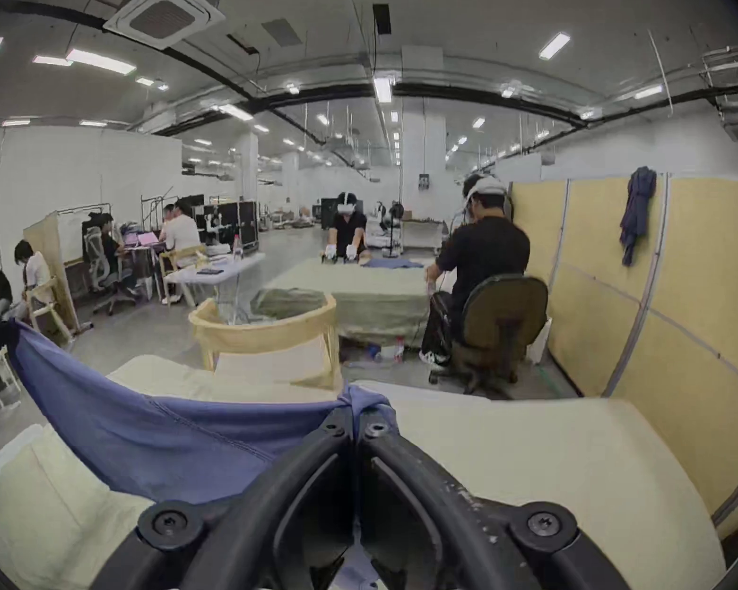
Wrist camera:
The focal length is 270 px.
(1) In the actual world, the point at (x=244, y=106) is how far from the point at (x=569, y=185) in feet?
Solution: 21.1
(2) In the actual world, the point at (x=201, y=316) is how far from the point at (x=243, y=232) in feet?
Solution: 19.7
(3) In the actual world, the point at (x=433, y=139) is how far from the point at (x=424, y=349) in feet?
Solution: 17.8
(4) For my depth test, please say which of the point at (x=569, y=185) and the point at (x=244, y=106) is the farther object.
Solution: point at (x=244, y=106)
